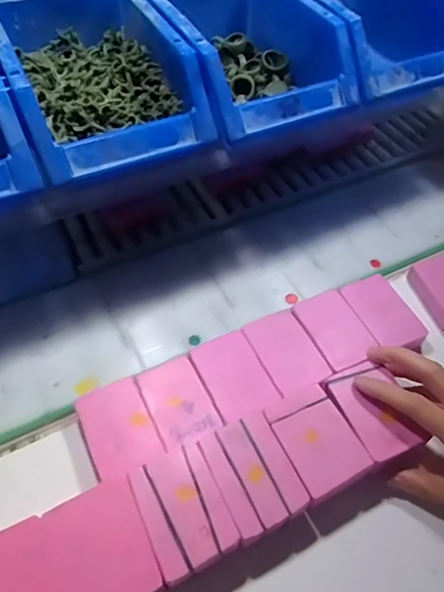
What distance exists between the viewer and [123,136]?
1.079 ft

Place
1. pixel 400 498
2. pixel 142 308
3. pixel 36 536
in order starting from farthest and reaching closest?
pixel 142 308 → pixel 400 498 → pixel 36 536

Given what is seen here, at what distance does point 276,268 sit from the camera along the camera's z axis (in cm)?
44.0

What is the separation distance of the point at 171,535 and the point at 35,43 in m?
0.39

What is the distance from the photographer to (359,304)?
0.40 meters

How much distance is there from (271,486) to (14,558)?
15.3cm

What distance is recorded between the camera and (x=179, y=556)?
0.28m

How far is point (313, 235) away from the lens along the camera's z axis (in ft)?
1.53

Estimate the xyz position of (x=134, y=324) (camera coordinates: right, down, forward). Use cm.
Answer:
(-7.4, 2.3, 40.4)

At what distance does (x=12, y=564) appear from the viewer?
27.7 cm

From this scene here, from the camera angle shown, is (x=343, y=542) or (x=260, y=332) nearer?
(x=343, y=542)

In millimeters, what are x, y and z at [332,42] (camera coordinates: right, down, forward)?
(89, -203, 370)

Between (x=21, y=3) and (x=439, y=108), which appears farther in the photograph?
(x=439, y=108)

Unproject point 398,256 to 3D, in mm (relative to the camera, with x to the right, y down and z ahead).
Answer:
(176, -40, 463)

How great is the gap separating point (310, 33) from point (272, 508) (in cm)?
36.8

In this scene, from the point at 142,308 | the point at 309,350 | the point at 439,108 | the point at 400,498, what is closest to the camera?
the point at 400,498

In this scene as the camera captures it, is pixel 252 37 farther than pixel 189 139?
Yes

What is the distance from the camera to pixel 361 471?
305 mm

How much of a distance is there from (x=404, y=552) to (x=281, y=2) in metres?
0.44

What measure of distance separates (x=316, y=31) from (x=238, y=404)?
0.31 m

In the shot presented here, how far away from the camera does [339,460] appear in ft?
1.01

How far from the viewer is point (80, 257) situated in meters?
0.46

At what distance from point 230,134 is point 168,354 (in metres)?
0.18
